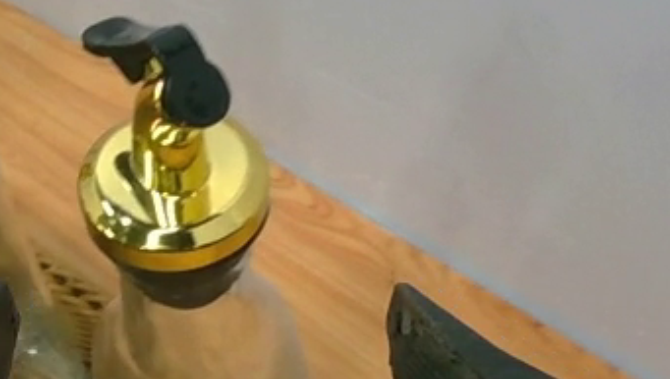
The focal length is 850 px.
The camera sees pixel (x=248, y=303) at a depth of 18.4 cm.
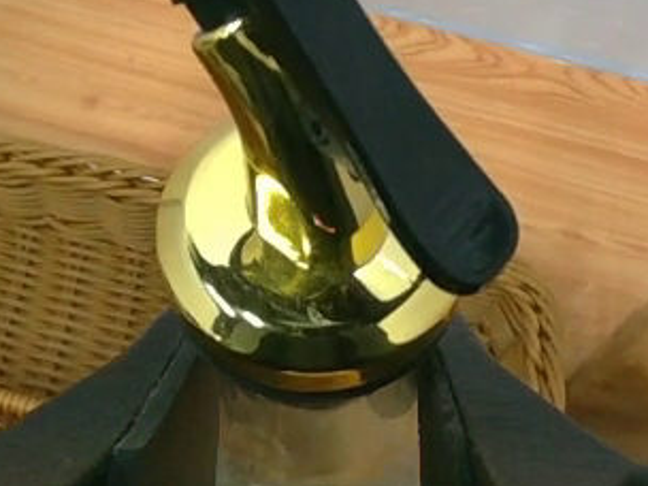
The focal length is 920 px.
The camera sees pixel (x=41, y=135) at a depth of 45.8 cm.
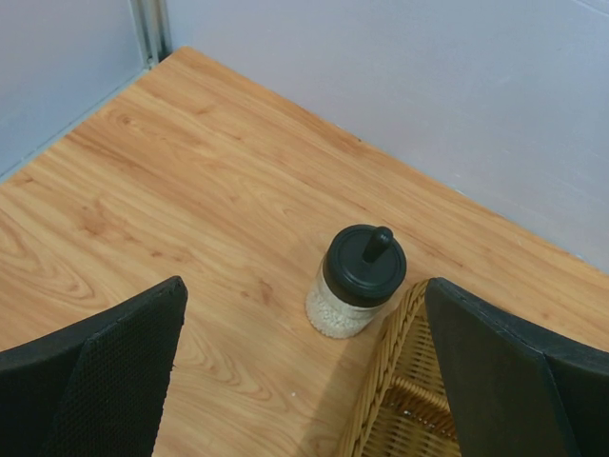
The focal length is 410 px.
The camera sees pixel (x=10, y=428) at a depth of 6.0 cm.
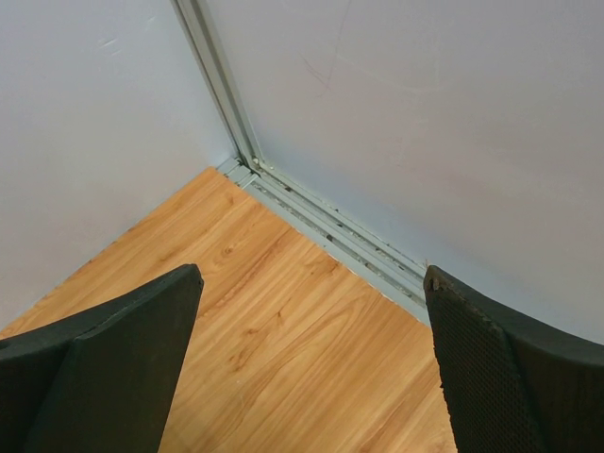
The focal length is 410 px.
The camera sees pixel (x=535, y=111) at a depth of 26.9 cm.
